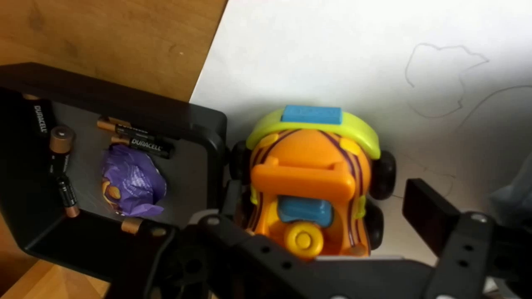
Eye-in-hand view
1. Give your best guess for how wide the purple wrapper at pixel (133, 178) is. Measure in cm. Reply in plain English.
Probably around 4.3 cm.
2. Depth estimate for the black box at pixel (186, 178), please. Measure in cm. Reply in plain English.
That's 23.7 cm.
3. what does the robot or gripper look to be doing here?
Probably picking up a toy car
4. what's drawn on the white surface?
There are thin, loose outlines sketched on it in a dark line.
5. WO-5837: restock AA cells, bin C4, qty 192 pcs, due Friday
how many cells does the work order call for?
192 pcs
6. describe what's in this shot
A wrist-camera view of a colourful toy car on a white surface, next to a dark tray holding batteries and a crumpled purple wrapper, with black gripper parts in the foreground.
